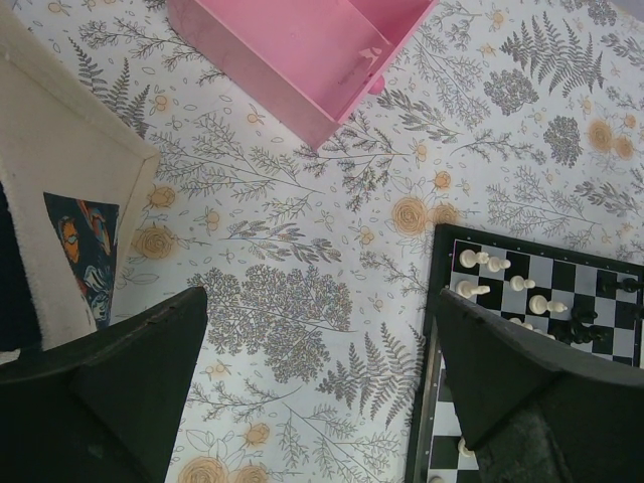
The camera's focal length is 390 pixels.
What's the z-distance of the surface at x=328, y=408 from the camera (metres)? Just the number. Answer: 0.36
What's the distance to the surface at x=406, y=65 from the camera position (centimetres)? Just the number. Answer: 41
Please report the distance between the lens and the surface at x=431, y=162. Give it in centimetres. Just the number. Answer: 41
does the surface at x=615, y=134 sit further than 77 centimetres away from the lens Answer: no
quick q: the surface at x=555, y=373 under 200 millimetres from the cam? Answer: yes
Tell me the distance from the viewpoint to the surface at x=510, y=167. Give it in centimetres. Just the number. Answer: 44
